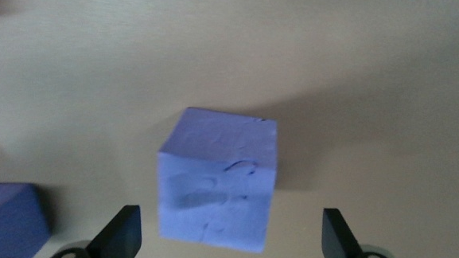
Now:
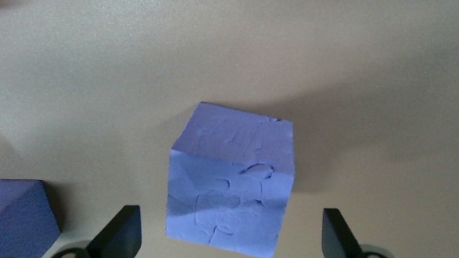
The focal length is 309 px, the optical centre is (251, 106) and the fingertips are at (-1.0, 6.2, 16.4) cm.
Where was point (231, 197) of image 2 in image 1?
[218, 194]
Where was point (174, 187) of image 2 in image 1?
[163, 187]
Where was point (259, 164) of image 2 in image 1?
[242, 161]
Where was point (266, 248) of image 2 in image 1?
[255, 242]
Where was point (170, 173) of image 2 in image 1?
[159, 174]
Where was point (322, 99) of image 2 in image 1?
[306, 100]
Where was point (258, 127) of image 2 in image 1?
[242, 127]
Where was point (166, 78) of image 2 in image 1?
[155, 84]
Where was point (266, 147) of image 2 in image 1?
[249, 145]
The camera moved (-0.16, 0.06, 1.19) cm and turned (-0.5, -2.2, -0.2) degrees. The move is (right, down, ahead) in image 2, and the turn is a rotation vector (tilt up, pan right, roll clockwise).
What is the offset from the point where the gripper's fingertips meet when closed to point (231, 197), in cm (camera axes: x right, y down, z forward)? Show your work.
In image 1: (218, 194)
Lens distortion: small
Corrected for the turn = (218, 194) rotated by (0.5, 2.2, 0.2) degrees = (230, 191)
Parallax in y = 191 − 197 = -6 px, too small to triangulate
Depth ≈ 15.2 cm
Right of the camera = (x − centre x) × depth / focal length = (231 − 251) × 15.2 / 309 = -1.0 cm
Down from the camera = (y − centre y) × depth / focal length = (197 − 106) × 15.2 / 309 = 4.5 cm
From the fingertips = (right, down, depth) − fingertips = (-1.0, 4.5, 15.2) − (-1.0, 6.2, 16.4) = (0.0, -1.7, -1.2) cm
Would closing now pinch that exact spot? no
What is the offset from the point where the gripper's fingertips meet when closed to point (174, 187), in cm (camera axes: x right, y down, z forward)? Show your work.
In image 1: (163, 187)
Lens distortion: small
Corrected for the turn = (163, 187) rotated by (0.5, 2.2, 0.2) degrees = (176, 183)
Parallax in y = 183 − 187 = -4 px, too small to triangulate
Depth ≈ 15.3 cm
Right of the camera = (x − centre x) × depth / focal length = (174 − 251) × 15.3 / 309 = -3.8 cm
Down from the camera = (y − centre y) × depth / focal length = (187 − 106) × 15.3 / 309 = 4.0 cm
From the fingertips = (right, down, depth) − fingertips = (-3.8, 4.0, 15.3) − (-1.0, 6.2, 16.4) = (-2.8, -2.2, -1.1) cm
Would closing now pinch that exact spot? no
